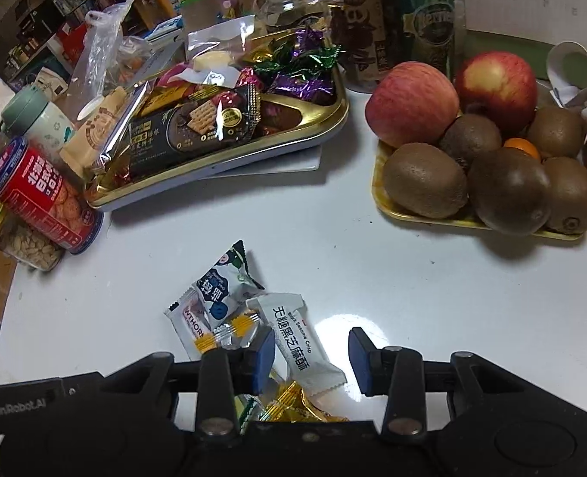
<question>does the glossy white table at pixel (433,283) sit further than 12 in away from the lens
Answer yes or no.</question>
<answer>no</answer>
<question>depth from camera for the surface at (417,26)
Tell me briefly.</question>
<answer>8.7 in, roughly.</answer>
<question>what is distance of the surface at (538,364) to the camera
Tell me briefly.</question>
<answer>6.2 in.</answer>
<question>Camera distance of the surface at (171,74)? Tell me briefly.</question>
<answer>12.2 in or so.</answer>
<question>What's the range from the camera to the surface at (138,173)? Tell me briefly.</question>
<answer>10.9 in from the camera.</answer>
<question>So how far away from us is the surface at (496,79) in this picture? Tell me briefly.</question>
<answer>Roughly 7.6 in.</answer>
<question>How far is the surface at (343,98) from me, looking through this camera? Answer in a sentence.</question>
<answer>That's 10.1 in.</answer>
